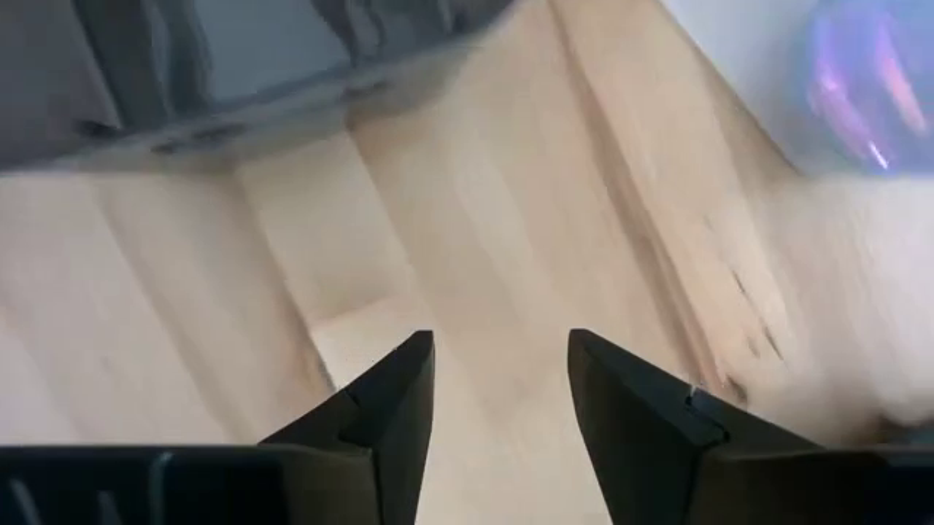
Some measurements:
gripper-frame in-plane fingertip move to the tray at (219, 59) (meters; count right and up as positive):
[-0.095, 0.066]
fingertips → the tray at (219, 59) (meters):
0.141
